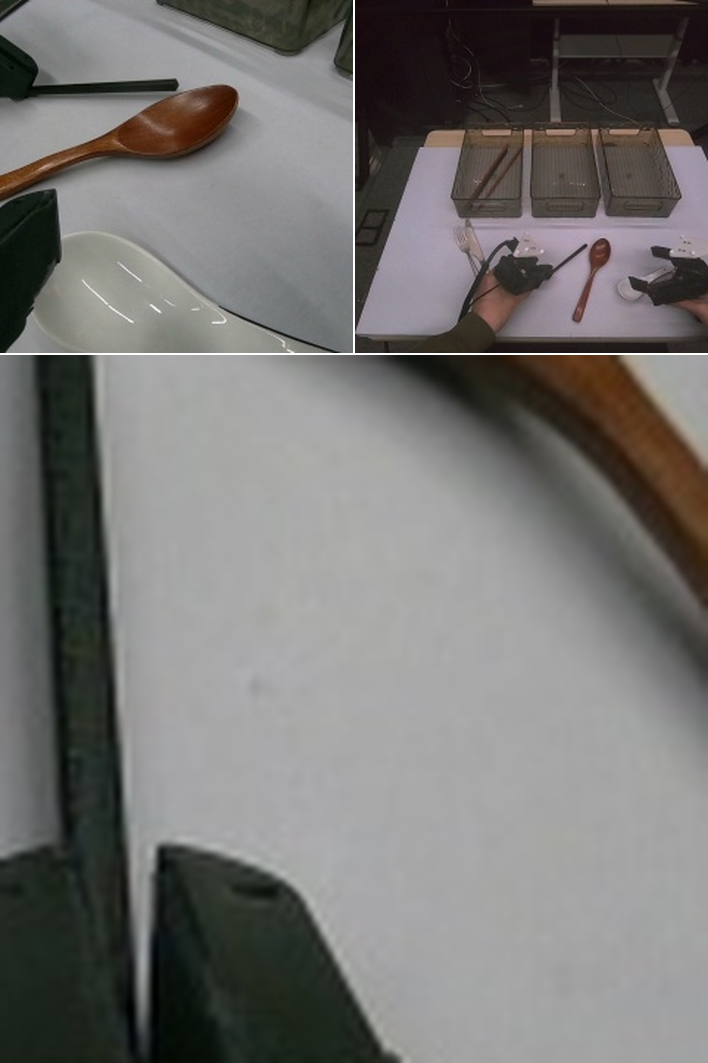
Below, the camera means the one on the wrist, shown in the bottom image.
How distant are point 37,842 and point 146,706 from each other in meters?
0.021

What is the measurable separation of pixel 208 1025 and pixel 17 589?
66mm

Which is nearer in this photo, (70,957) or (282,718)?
(70,957)

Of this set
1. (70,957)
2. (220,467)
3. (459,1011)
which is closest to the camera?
(70,957)

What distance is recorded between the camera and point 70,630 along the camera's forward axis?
13.0 centimetres

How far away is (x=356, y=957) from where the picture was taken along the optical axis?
127mm

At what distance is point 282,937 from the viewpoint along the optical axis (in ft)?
0.294

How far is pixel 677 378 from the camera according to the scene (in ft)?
0.612

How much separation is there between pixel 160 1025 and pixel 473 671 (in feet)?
0.223

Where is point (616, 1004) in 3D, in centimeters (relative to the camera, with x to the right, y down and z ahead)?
(2.2, 2.6, 13.4)

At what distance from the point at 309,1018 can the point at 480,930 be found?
54 mm

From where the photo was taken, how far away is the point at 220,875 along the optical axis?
96mm

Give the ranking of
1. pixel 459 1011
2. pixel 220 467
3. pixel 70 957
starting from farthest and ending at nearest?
pixel 220 467 > pixel 459 1011 > pixel 70 957

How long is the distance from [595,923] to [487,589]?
1.44 inches

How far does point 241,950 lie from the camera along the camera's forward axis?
0.088 m

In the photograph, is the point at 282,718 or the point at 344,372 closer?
the point at 282,718

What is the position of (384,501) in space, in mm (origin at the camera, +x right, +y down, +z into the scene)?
(2, -21, 159)

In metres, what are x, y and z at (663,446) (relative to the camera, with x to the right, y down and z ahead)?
(0.028, -0.025, 0.158)

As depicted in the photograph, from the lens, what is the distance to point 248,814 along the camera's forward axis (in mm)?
131

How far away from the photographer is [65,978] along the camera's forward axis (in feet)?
0.274

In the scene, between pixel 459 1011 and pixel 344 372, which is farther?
pixel 344 372

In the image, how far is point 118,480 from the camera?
0.484 ft

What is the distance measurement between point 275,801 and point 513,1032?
0.092 ft
